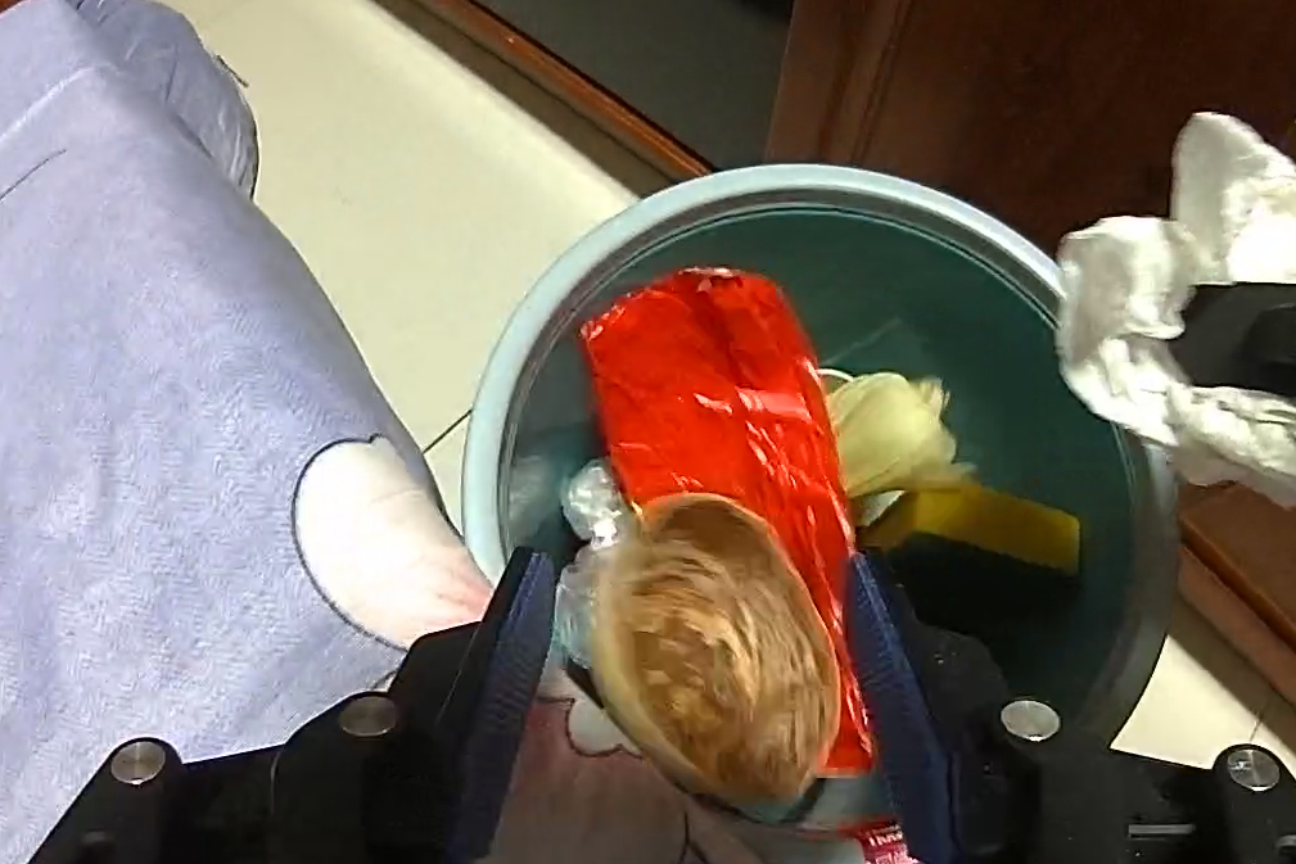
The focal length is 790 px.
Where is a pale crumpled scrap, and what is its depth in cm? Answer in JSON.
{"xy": [895, 428], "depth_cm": 27.0}
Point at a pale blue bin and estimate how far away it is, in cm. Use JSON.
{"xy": [1152, 530], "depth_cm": 22.6}
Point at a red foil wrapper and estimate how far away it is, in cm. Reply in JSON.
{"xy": [716, 402], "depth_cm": 28.1}
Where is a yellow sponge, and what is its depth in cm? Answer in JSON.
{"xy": [998, 530], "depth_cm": 26.3}
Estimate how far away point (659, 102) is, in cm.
66.9
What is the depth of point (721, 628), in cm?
24.4
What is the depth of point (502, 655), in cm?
9.2
